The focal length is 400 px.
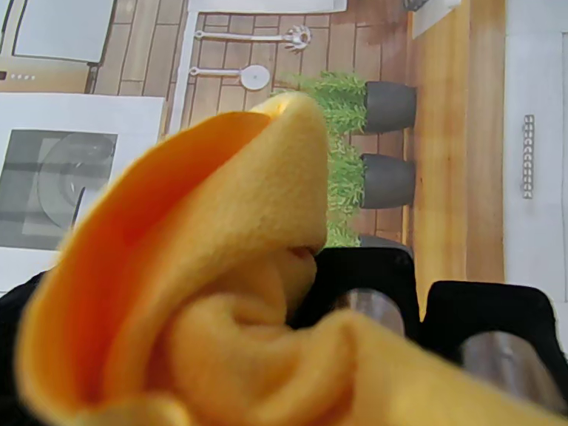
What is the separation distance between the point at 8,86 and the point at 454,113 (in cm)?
47.7

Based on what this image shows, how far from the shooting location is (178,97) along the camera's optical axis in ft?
1.416

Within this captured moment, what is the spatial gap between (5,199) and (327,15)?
0.388 meters

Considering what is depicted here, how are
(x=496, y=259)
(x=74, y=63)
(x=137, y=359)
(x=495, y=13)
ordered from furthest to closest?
(x=74, y=63), (x=495, y=13), (x=496, y=259), (x=137, y=359)

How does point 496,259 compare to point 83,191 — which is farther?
point 83,191

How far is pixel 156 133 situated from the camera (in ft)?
1.381

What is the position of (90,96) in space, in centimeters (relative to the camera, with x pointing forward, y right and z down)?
(43.6, -20.9, -12.6)

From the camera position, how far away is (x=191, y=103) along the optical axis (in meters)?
0.429

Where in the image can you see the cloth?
(229, 299)

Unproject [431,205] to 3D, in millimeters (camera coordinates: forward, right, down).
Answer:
(385, 139, -6)

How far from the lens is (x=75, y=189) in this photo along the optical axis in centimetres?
40.7

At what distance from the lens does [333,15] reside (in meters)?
0.441

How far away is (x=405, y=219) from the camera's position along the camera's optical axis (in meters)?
0.385

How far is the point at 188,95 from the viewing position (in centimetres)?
43.2

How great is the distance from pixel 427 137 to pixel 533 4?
0.528 ft

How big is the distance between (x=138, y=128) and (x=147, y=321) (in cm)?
39.7

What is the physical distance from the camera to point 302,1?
0.449m

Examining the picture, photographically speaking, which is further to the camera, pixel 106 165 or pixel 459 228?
pixel 106 165
